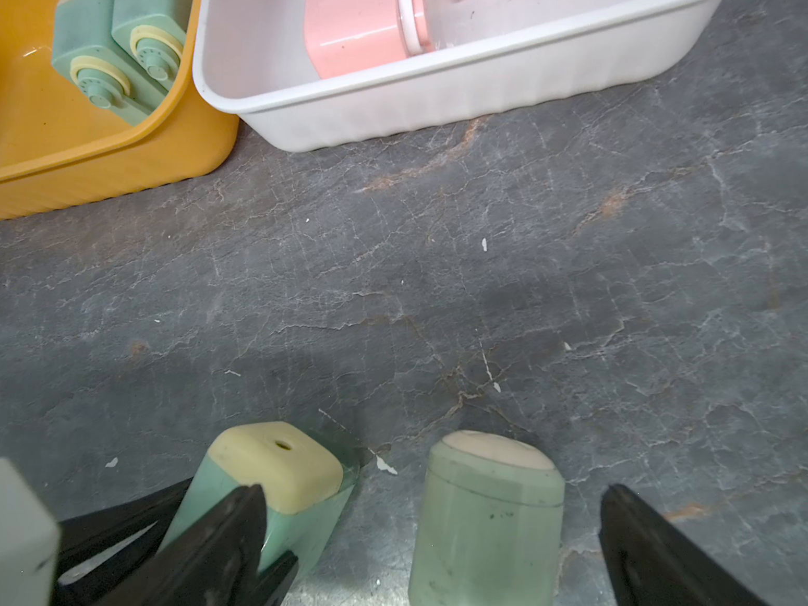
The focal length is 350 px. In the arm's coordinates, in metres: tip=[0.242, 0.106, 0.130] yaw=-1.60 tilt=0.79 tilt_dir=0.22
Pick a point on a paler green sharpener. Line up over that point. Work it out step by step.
Paler green sharpener: pixel (482, 533)
Going straight down, the gripper lands at: (456, 481)
Offset right in the image: about 0.009 m
Offset up in the image: about -0.016 m
Image right, in the arm's axes = (cos(yaw), sin(yaw)) = (cos(-1.60), sin(-1.60)) = (-0.029, -1.000)
Image up, in the arm's axes = (-sin(yaw), cos(yaw)) = (1.000, -0.029)
Move = offset right * image right + offset up * image up = 0.009 * (-0.029, -1.000) + (-0.016) * (1.000, -0.029) = (-0.016, -0.009) m
New position = tip + move = (0.242, 0.106) + (-0.016, -0.009) = (0.226, 0.097) m
Length of the move = sqrt((-0.016)^2 + (-0.009)^2) = 0.018 m
Lined up before the move (within 0.02 m)? 0.018 < 0.02, so yes
